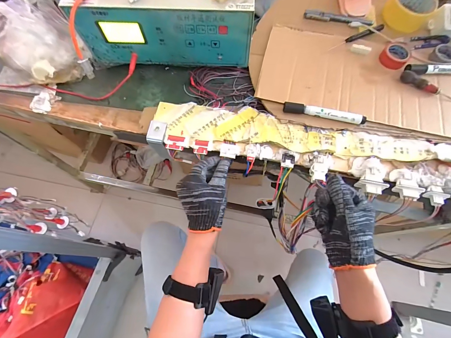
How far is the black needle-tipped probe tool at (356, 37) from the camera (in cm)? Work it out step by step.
Opposite edges: (330, 48), (382, 29)
Physical size parallel to the image plane ≈ 11.4 cm
Size in the image = √((382 - 330)² + (48 - 29)²) = 55 px
Focal length ≈ 240 px
Depth = focal length × physical size / size in the image = 240 × 11.4 / 55 = 49.7 cm
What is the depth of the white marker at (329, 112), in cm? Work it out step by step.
Opposite edges: (283, 106), (366, 120)
Physical size parallel to the image plane ≈ 15.1 cm
Size in the image = √((366 - 283)² + (120 - 106)²) = 84 px
Depth = focal length × physical size / size in the image = 240 × 15.1 / 84 = 43.1 cm
